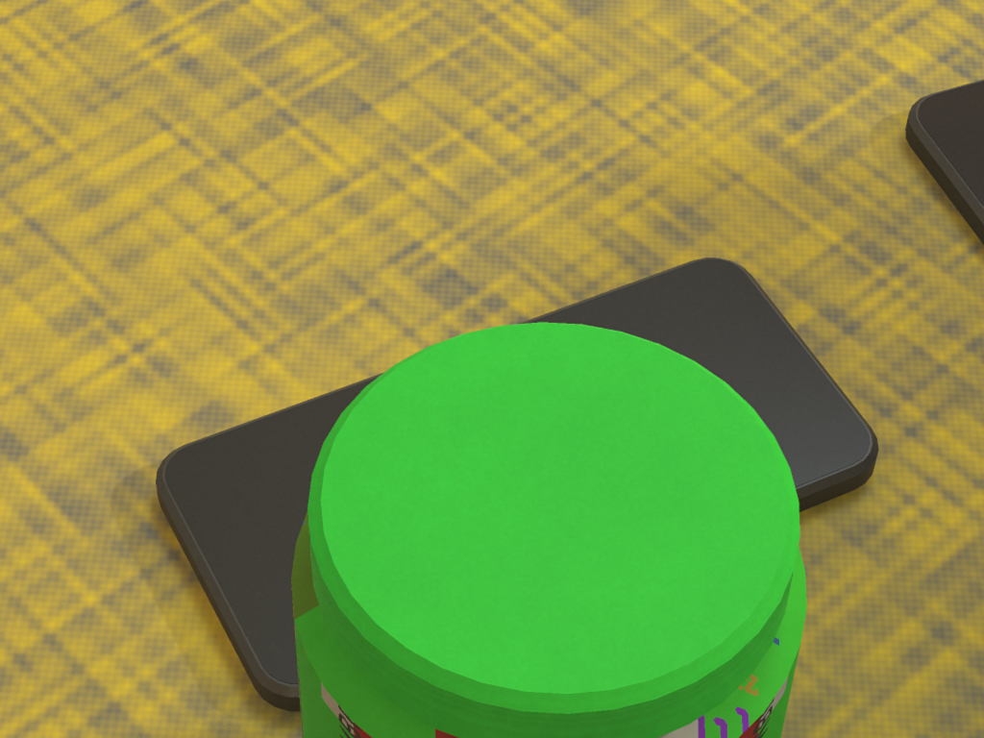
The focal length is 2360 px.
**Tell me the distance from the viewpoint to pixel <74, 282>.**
About 53.5 cm from the camera.

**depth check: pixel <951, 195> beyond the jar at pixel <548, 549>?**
Yes.

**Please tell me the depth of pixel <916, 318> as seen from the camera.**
The camera is 53.4 cm from pixel <916, 318>.

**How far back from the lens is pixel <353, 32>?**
The depth is 59.3 cm.

